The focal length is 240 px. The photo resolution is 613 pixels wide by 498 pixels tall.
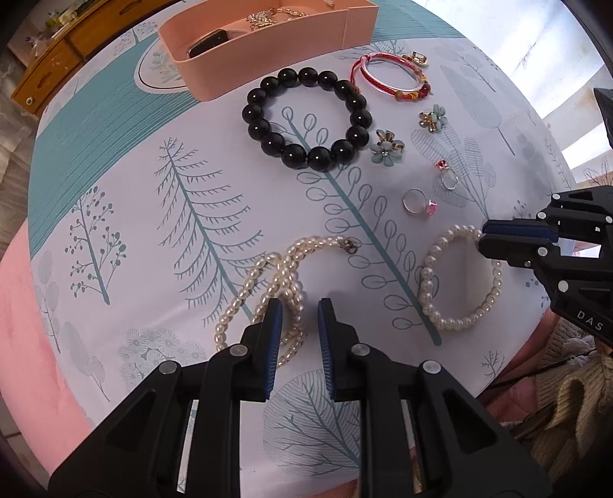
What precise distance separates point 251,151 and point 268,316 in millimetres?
105

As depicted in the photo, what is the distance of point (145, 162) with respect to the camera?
0.484ft

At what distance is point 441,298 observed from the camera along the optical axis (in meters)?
0.130

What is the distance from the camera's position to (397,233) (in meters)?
0.137

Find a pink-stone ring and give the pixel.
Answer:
[417,202]

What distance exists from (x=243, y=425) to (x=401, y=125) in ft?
0.782

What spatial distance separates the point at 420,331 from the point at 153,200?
0.199m

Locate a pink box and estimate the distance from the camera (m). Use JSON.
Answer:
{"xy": [276, 41], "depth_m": 0.130}

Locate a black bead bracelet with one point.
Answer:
(306, 118)

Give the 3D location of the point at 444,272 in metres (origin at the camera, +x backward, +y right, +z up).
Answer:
(-0.132, 0.093, -0.020)

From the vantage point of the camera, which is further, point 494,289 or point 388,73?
point 388,73

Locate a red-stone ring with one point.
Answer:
(446, 176)

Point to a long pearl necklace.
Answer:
(277, 287)

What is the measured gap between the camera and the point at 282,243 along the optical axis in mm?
136

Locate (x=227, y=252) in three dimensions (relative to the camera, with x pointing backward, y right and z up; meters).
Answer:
(-0.136, -0.044, -0.007)

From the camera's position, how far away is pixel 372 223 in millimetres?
138

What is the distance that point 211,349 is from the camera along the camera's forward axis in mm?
127

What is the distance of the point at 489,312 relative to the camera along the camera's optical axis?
0.126 metres

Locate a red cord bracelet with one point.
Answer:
(394, 77)

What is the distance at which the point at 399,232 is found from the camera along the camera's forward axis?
137mm

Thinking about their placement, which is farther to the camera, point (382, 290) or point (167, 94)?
point (167, 94)

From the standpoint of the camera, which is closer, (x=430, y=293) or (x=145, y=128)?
(x=430, y=293)

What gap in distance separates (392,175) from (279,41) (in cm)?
13.3
